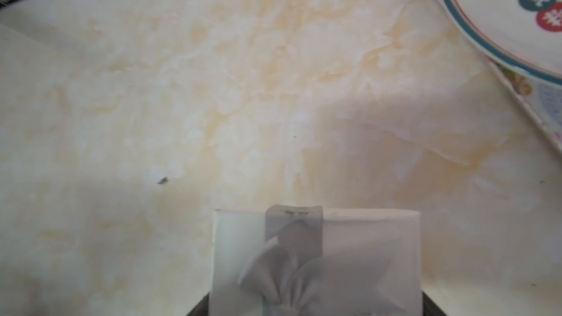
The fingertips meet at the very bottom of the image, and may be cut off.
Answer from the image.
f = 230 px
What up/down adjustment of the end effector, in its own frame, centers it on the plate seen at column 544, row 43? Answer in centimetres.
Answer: up 9.0
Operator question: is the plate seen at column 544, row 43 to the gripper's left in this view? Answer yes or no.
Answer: No.
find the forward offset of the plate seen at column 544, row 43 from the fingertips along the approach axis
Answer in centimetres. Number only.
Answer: 8.4
